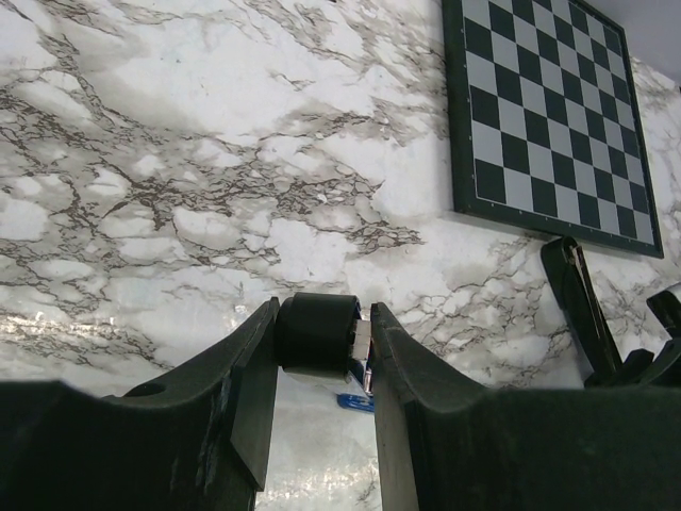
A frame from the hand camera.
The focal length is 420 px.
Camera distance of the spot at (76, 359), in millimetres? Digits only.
205
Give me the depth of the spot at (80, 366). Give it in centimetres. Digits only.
20.5
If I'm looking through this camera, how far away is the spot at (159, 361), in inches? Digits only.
8.8
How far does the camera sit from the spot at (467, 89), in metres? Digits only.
0.361
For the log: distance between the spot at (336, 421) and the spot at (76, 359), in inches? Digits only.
6.0
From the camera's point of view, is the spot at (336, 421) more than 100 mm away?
yes
